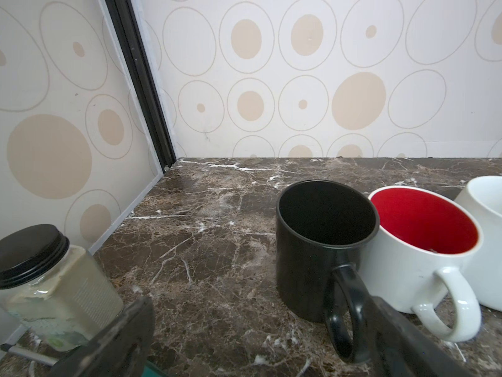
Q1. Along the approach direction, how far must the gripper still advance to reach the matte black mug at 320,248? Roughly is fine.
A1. roughly 2 inches

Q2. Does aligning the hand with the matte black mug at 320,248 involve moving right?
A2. yes

